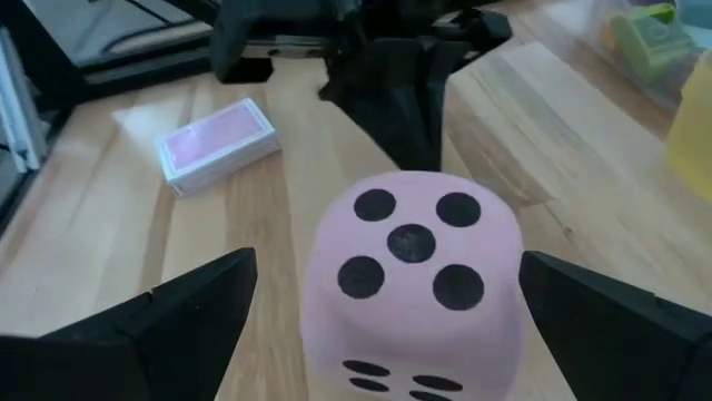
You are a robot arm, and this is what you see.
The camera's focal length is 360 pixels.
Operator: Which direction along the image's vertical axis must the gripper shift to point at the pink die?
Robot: Down, toward the pink die.
